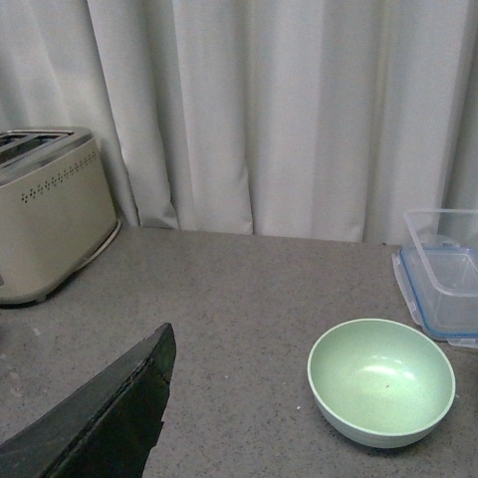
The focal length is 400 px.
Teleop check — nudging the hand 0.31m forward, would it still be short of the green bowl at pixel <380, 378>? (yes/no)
No
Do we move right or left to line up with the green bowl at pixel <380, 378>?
Right
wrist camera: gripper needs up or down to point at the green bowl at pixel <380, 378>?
Down
